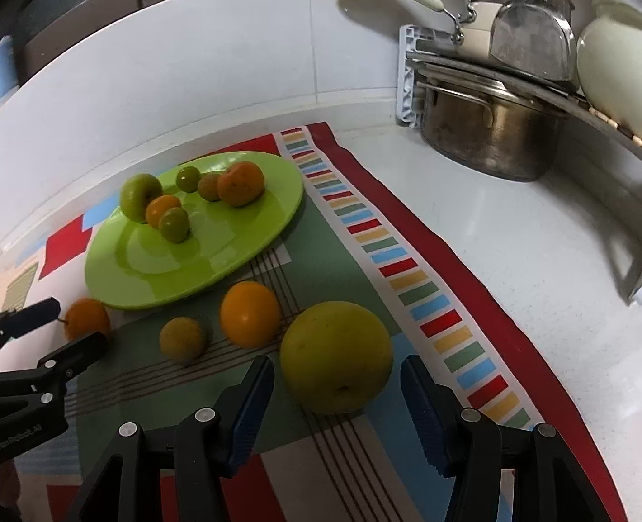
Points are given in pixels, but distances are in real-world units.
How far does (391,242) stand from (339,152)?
0.16 m

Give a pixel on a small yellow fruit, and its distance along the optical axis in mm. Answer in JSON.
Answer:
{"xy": [181, 339], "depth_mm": 132}

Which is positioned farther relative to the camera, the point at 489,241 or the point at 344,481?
the point at 489,241

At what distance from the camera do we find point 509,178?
10.60 inches

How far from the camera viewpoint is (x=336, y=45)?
0.30m

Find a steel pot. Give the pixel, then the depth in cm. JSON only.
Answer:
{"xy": [486, 132], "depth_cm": 24.5}

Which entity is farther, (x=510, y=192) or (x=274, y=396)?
(x=510, y=192)

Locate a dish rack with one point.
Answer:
[627,132]

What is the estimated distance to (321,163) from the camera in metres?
0.30

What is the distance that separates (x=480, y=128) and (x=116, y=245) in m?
0.39

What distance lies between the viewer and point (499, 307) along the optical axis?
0.15 meters

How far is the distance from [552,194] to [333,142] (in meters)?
0.29

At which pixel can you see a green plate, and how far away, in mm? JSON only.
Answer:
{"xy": [120, 268], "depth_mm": 195}

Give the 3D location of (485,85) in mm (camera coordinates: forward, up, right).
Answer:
(207, 186, 163)

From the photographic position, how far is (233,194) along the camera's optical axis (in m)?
0.22

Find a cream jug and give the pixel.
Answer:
[636, 92]

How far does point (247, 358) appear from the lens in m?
0.14

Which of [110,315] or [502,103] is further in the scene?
[502,103]

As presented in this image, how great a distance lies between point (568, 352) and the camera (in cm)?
12.0

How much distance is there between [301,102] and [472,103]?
0.731 feet

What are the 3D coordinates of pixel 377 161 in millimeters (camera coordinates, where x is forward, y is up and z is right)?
(299, 115, 63)

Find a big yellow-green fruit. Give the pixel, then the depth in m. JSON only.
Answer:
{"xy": [336, 356], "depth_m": 0.095}

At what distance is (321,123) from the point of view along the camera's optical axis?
1.107 feet
